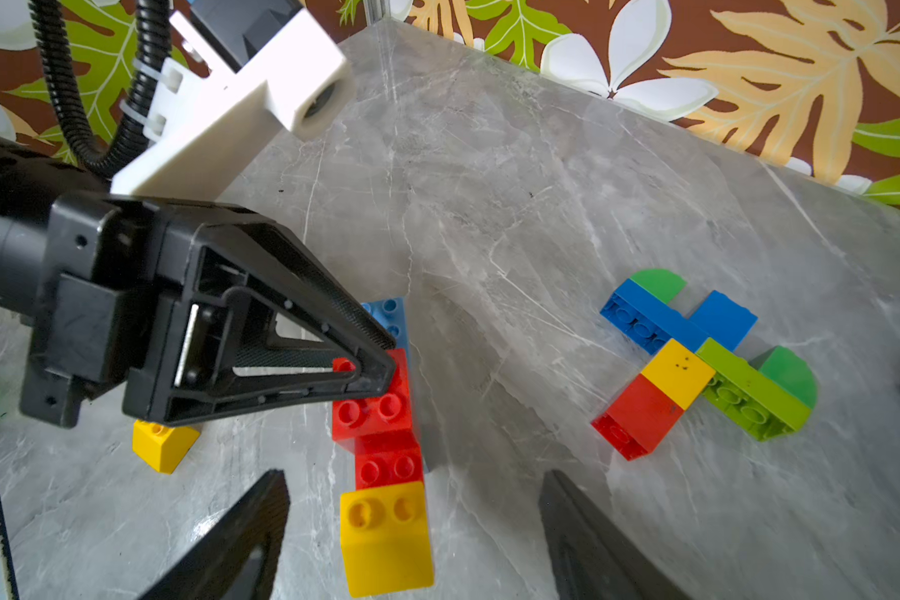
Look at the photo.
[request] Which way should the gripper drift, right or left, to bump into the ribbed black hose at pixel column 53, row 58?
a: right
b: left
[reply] b
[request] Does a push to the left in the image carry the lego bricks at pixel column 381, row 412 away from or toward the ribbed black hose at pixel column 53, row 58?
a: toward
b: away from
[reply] a
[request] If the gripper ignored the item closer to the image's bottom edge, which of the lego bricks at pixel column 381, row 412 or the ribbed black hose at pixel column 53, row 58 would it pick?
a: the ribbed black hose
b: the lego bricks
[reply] a
